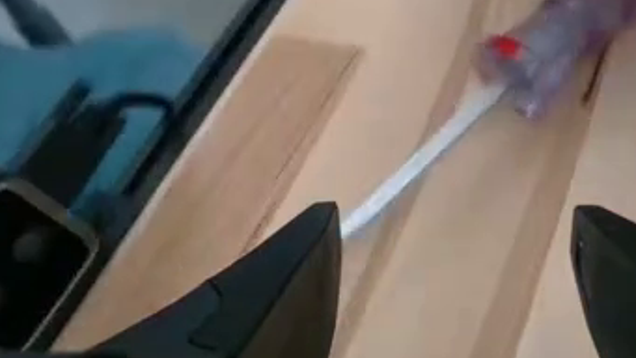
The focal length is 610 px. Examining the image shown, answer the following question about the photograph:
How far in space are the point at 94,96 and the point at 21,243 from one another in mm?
56

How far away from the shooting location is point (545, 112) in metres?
0.189

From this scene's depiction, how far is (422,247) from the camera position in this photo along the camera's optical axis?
0.595 feet

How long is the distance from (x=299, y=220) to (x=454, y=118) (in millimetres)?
118

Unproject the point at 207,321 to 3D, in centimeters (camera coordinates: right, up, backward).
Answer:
(-1.1, -1.5, -6.8)

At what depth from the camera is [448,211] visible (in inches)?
7.26

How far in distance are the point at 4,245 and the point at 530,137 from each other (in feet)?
0.524

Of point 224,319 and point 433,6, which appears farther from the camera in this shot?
point 433,6

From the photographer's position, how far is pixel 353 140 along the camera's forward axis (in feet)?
0.694

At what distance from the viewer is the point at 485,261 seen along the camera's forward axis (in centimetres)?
17.2

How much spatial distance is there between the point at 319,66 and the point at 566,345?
0.136m

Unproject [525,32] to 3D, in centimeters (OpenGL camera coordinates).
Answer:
(6.4, 4.5, -17.6)

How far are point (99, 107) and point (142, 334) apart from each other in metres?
0.168

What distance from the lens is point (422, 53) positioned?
0.221 m

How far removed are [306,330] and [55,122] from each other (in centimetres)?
15.2

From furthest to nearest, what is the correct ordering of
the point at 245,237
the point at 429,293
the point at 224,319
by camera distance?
the point at 245,237 > the point at 429,293 > the point at 224,319

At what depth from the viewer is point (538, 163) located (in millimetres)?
181

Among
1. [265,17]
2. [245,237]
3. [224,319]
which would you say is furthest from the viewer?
[265,17]

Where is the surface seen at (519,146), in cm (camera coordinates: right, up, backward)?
(6.5, 1.0, -18.7)

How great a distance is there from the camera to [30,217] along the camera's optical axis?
191mm

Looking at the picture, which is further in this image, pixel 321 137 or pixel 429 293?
pixel 321 137

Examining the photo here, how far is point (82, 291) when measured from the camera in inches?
8.38

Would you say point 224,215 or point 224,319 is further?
point 224,215
